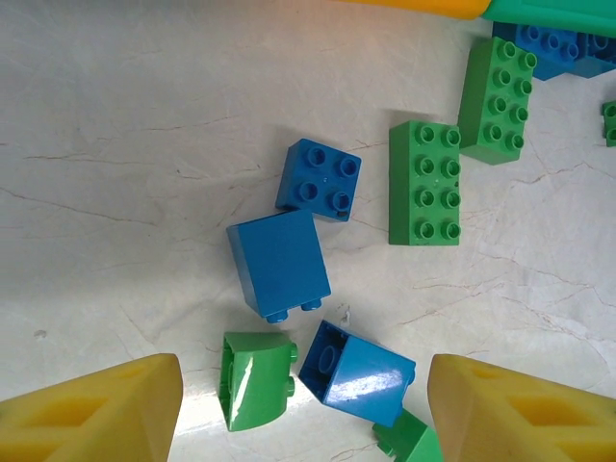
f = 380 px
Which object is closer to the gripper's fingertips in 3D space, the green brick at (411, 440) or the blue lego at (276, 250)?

the blue lego

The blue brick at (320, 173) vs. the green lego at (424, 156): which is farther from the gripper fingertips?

the green lego

